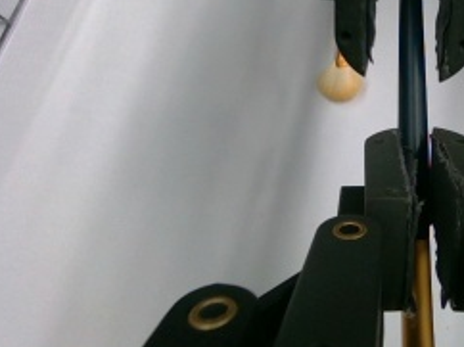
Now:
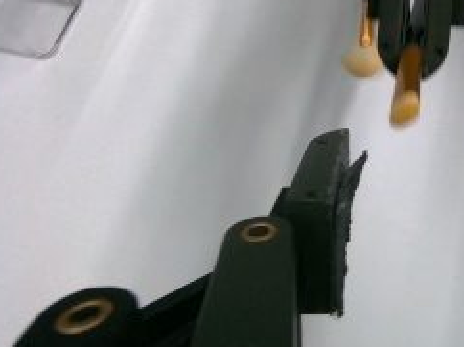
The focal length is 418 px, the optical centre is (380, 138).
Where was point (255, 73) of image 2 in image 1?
[218, 98]
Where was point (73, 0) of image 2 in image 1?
[4, 19]
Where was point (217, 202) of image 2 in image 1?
[178, 249]
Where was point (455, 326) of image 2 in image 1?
out of view
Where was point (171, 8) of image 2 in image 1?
[120, 25]
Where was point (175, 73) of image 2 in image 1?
[126, 101]
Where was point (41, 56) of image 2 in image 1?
out of view
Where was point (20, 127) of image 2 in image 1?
out of view
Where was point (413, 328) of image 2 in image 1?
out of view
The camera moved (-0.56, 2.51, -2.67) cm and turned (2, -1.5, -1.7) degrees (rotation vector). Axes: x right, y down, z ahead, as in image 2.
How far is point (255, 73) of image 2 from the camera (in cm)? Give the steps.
Match in image 1: (218, 98)
Lens distortion: small
Without the rotation = (218, 98) rotated by (-2, 1.5, 1.7) degrees = (232, 108)
Parallax in y = 108 - 73 = 35 px
Pixels from centre = 108 - 138 = -30 px
Depth = (focal length * move down - pixels from centre * move ahead) / parallax = (418 * 2.51 - (-30) * (-2.67)) / 35 = (1049.18 - 80.1) / 35 = 969.08 / 35 = 27.7 cm
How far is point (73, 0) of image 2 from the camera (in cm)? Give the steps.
Match in image 1: (4, 19)
Lens distortion: small
Without the rotation = (4, 19) rotated by (-2, 1.5, 1.7) degrees = (30, 27)
Parallax in x = 30 - 73 = -43 px
Pixels from centre = 30 - 380 = -350 px
Depth = (focal length * move right - pixels from centre * move ahead) / parallax = (418 * (-0.56) - (-350) * (-2.67)) / (-43) = (-234.08 - 934.5) / (-43) = -1168.58 / (-43) = 27.2 cm
